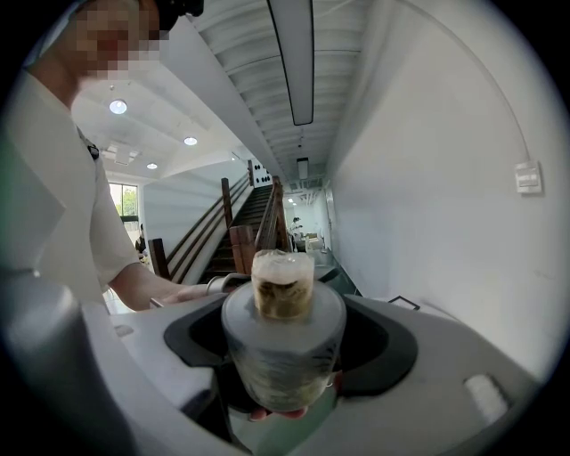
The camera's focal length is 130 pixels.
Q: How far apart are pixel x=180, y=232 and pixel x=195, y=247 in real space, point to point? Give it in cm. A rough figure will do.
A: Approximately 40 cm.
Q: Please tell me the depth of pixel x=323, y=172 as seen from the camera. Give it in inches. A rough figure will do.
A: Approximately 136 in.
